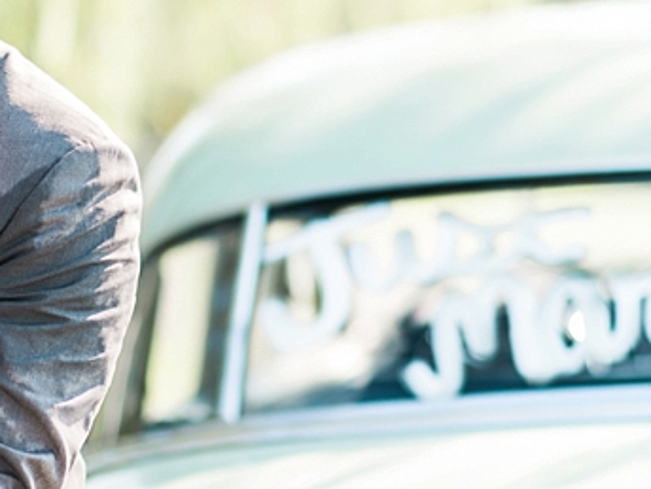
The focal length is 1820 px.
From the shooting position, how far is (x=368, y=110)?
407 centimetres

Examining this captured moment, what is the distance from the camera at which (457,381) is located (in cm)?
364

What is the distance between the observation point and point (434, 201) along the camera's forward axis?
3.89 meters

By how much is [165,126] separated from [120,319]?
13755mm

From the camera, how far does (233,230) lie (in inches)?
159

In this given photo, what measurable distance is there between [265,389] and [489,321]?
0.52 metres

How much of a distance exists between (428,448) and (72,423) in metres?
1.12

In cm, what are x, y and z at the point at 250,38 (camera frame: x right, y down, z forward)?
(-45, -123, 1092)

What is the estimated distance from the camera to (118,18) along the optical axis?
844 centimetres

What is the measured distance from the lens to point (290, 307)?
3900mm

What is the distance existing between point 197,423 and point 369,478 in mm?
750

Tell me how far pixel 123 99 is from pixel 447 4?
2.41m

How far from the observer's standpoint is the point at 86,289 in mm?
2459

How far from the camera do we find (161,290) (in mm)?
4440

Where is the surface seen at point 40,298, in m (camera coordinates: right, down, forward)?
(-0.39, 0.07, 2.44)

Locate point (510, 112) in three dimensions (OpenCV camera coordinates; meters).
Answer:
(0.39, -0.28, 3.92)

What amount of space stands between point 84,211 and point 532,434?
4.05ft

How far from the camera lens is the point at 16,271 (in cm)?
244
